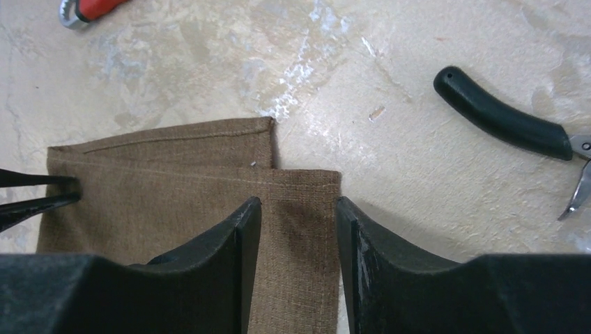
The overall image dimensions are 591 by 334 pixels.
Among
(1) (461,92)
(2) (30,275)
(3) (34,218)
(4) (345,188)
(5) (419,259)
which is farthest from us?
(3) (34,218)

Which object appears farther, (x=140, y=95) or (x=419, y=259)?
(x=140, y=95)

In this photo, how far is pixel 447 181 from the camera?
0.139 m

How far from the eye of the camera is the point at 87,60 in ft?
0.852

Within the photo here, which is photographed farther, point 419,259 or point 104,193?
point 104,193

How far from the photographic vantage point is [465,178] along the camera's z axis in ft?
0.445

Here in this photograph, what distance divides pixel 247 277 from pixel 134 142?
16.7 cm

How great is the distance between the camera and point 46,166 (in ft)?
0.919

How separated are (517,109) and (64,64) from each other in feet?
1.148

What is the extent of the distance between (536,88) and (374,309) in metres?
0.118

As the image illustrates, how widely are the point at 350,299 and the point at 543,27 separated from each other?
13.7 cm

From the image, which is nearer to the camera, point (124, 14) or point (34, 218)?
point (124, 14)

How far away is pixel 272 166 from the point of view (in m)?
0.176

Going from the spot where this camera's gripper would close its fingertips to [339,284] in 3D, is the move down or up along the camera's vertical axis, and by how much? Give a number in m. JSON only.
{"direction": "down", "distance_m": 0.043}

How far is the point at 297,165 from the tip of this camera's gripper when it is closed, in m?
0.029

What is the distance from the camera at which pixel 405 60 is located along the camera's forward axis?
14.9cm

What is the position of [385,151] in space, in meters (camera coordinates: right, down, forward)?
(0.042, -0.010, 0.151)

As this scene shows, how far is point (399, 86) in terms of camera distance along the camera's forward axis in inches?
5.88

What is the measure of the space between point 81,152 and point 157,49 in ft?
0.369

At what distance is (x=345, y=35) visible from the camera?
0.532ft

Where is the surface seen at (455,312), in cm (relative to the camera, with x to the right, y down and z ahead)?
(2.2, 2.0, 4.2)

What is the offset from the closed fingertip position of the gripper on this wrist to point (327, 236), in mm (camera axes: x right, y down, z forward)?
(15, 19, 9)

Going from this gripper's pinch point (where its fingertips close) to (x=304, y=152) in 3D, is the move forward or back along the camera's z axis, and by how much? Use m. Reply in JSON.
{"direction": "forward", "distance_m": 0.020}

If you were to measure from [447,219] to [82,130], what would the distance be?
0.289 meters

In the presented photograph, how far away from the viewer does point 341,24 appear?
0.536 feet

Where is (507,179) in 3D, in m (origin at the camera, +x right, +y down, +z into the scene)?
(0.089, 0.003, 0.129)

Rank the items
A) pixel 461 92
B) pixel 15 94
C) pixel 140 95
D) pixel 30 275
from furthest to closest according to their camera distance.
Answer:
1. pixel 15 94
2. pixel 140 95
3. pixel 461 92
4. pixel 30 275
